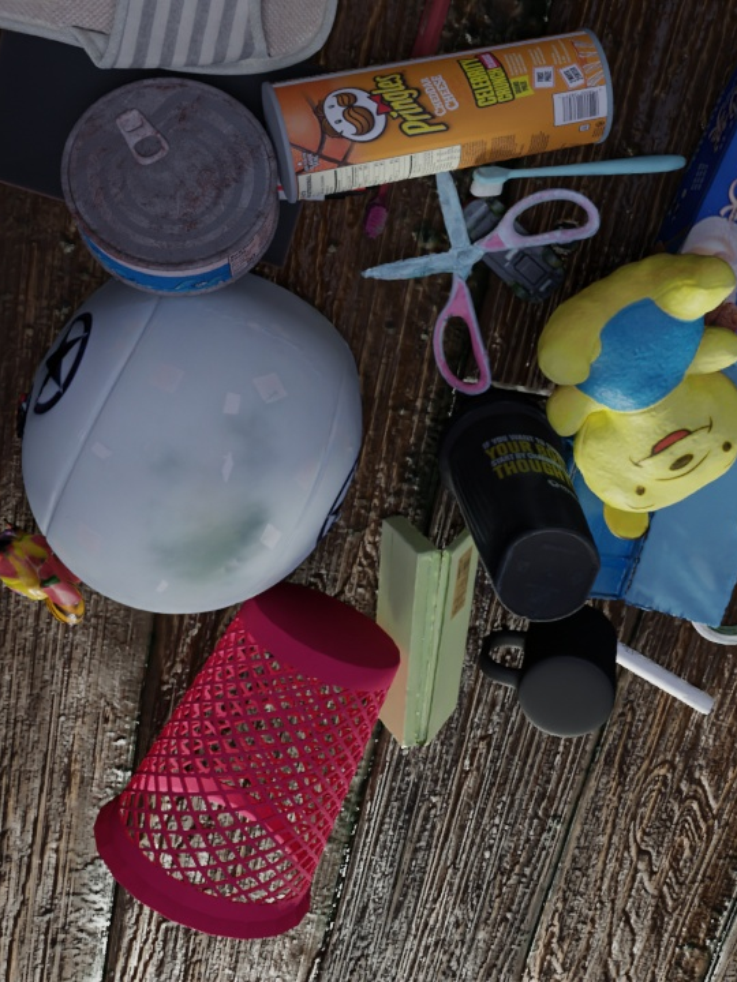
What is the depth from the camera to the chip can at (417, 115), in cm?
81.6
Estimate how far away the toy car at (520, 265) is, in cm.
89.9
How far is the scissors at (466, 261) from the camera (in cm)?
88.3
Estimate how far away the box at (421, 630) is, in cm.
101.2
